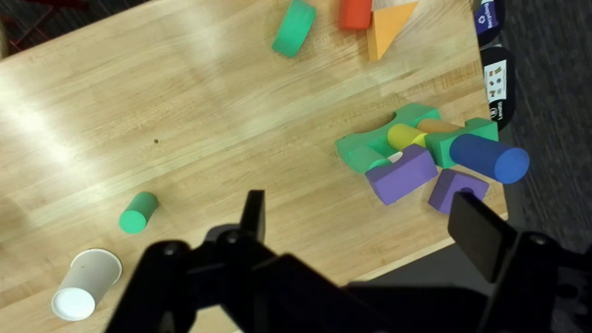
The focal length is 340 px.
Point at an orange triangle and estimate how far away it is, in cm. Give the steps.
Location: (389, 17)
Endpoints: (372, 16), (397, 34)
Span in the image = sqrt((397 - 372)^2 + (34 - 16)^2) = 31 px
Real span ≈ 4.7 cm
Distance from the camera = focal length * real span / span in the image = 340 * 4.7 / 31 = 51.5 cm
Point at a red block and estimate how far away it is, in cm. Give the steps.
Location: (360, 14)
Endpoints: (339, 15), (371, 15)
Span in the image = 371 - 339 = 32 px
Real span ≈ 4.5 cm
Distance from the camera = focal length * real span / span in the image = 340 * 4.5 / 32 = 47.8 cm
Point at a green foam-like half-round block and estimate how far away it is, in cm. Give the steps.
Location: (299, 19)
Endpoints: (282, 23), (307, 34)
Span in the image = sqrt((307 - 282)^2 + (34 - 23)^2) = 27 px
Real span ≈ 3.8 cm
Distance from the camera = focal length * real span / span in the image = 340 * 3.8 / 27 = 47.9 cm
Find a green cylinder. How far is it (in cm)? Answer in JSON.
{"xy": [134, 218], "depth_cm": 48.4}
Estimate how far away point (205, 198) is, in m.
0.572
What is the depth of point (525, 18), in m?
1.756
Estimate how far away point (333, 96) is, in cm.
55.9
